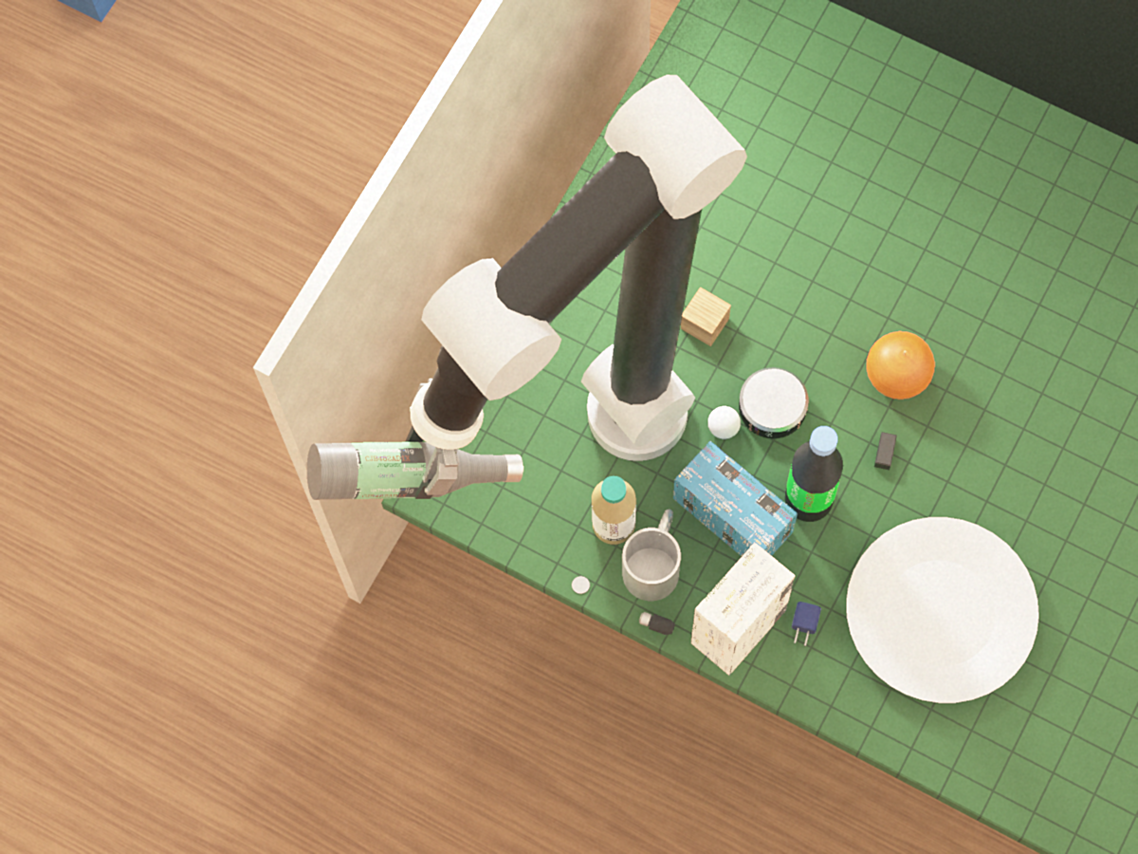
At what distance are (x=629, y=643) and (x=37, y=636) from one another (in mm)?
885

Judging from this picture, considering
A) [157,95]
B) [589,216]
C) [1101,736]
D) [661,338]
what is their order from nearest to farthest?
[589,216]
[661,338]
[1101,736]
[157,95]

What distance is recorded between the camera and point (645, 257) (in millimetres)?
2478

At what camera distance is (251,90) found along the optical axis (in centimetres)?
385.2

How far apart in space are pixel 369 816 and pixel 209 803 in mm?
236

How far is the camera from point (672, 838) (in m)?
3.445

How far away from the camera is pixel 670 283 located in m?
2.530

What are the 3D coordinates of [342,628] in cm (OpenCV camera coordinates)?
(-33.8, 30.1, 355.7)

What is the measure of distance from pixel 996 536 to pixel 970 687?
190mm

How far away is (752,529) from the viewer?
284.7cm

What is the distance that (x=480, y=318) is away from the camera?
90.68 inches

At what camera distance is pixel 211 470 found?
11.950 ft

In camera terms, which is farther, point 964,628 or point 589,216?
point 964,628

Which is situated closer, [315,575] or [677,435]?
[677,435]

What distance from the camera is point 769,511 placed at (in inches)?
112.36

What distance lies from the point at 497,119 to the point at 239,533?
912mm

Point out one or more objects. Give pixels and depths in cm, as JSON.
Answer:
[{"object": "bottle", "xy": [815, 476], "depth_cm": 278.6}, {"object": "charger", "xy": [806, 619], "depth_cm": 287.1}]

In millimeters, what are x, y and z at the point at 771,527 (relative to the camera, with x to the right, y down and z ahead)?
(242, 120, 2848)
